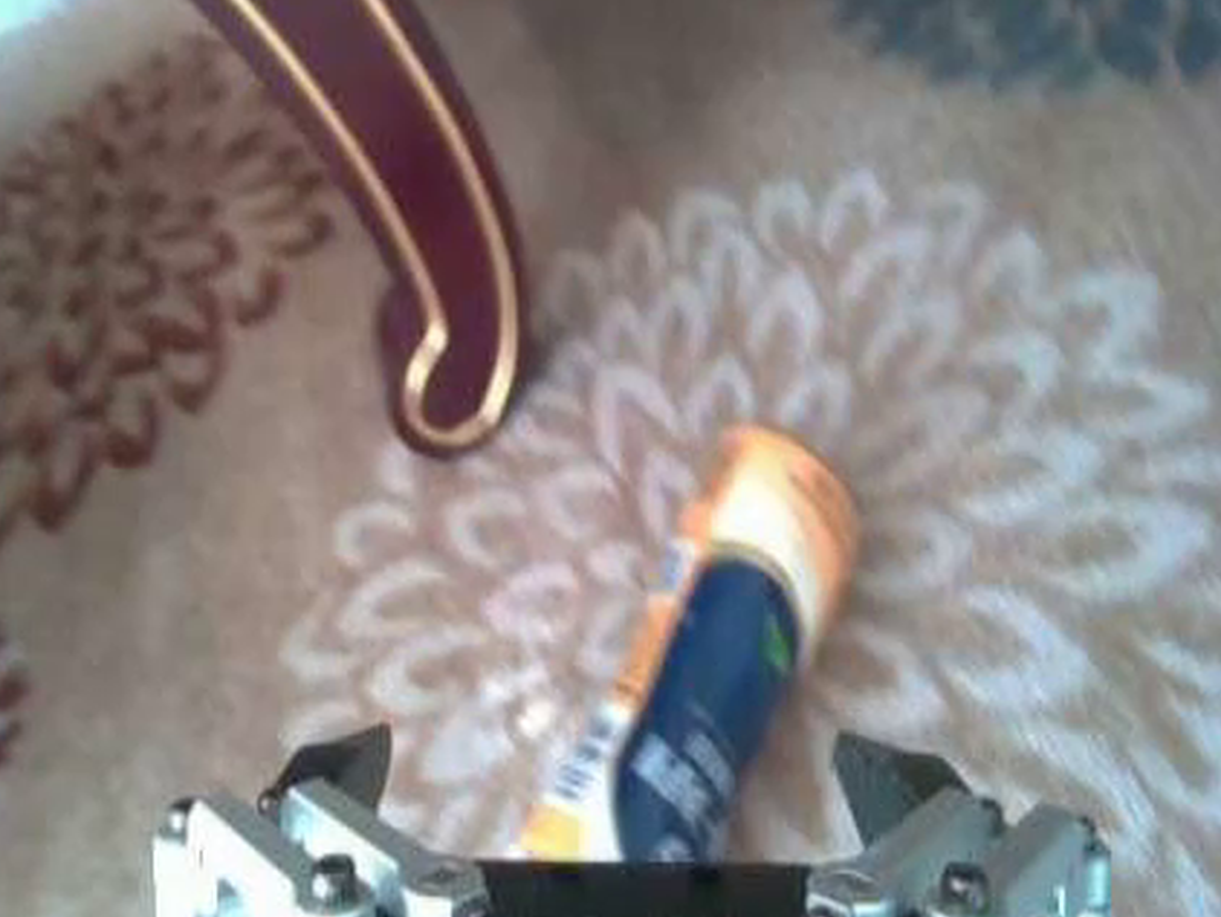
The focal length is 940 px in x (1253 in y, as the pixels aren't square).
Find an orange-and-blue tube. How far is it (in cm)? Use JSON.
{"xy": [716, 637], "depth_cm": 32.8}
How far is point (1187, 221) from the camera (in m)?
0.429
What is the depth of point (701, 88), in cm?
62.7
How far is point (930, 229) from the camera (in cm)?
48.3
